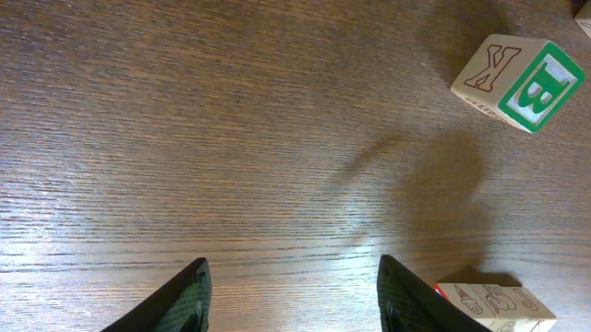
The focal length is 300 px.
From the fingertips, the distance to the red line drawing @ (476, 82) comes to 12 centimetres.
